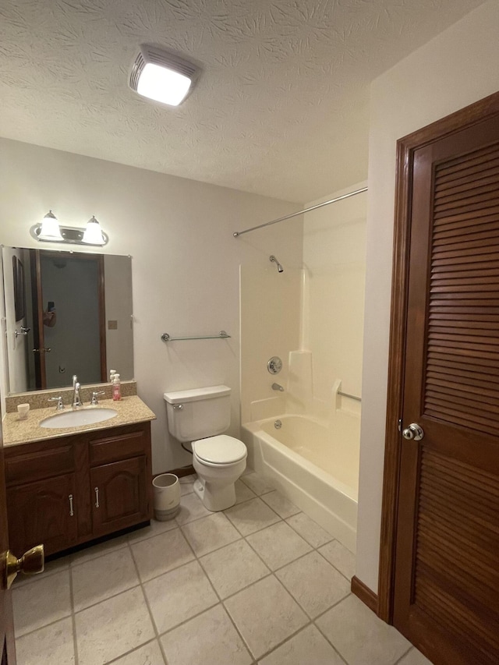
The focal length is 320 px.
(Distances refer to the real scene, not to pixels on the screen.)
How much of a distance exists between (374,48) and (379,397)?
140 centimetres

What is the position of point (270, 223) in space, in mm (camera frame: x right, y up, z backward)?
(160, 846, -2480)

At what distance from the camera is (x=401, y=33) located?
3.76 feet

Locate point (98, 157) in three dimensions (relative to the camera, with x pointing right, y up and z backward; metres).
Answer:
(-1.01, 1.18, -2.15)

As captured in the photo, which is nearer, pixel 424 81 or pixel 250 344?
pixel 424 81

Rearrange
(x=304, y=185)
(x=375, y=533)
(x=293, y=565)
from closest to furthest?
1. (x=375, y=533)
2. (x=293, y=565)
3. (x=304, y=185)

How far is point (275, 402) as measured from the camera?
310cm

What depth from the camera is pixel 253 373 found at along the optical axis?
296 centimetres

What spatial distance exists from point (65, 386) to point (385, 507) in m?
2.03

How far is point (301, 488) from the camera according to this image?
89.0 inches

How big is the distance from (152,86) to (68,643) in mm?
2409

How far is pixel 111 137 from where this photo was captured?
1869 millimetres

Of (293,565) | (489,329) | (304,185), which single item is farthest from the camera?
(304,185)

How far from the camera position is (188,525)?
2119 millimetres

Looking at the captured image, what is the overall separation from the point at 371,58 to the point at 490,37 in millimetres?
402

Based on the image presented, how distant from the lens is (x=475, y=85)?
3.49 feet

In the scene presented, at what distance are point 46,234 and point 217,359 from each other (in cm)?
151

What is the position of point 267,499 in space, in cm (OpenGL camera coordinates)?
(13, -125, -240)

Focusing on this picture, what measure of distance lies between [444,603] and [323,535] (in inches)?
34.3

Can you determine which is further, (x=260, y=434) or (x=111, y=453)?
(x=260, y=434)

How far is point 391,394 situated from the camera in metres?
1.38

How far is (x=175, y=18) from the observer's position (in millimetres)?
1076

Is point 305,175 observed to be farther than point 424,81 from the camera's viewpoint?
Yes
